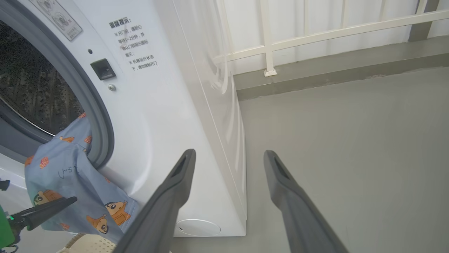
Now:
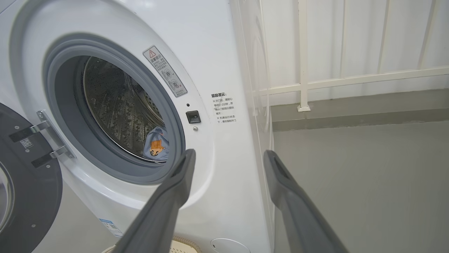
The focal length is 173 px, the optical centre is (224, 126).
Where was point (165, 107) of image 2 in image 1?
[60, 61]
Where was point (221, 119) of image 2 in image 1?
[136, 64]
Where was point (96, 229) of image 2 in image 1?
[52, 232]
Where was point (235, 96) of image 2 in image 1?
[144, 23]
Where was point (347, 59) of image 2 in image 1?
[311, 15]
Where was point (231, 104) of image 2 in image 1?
[143, 36]
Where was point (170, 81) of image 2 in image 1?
[54, 16]
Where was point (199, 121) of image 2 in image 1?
[113, 75]
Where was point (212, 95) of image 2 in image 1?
[110, 25]
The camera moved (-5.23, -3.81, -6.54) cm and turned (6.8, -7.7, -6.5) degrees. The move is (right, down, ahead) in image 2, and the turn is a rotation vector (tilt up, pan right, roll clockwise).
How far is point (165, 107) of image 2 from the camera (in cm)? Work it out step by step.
In image 1: (60, 61)
Lens distortion: too large to triangulate
Estimated depth ≈ 28.2 cm
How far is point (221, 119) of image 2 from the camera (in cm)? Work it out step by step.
In image 1: (136, 64)
Lens distortion: small
Corrected for the turn = (136, 64) rotated by (-6.8, 7.7, 6.5) degrees = (172, 82)
Parallax in x = 172 - 221 = -49 px
Pixels from centre = 172 - 224 = -52 px
Depth = (focal length · move right - pixels from centre · move ahead) / parallax = (173 · (-5.23) - (-52) · (-6.54)) / (-49) = (-904.79 - 340.08) / (-49) = -1244.87 / (-49) = 25.4 cm
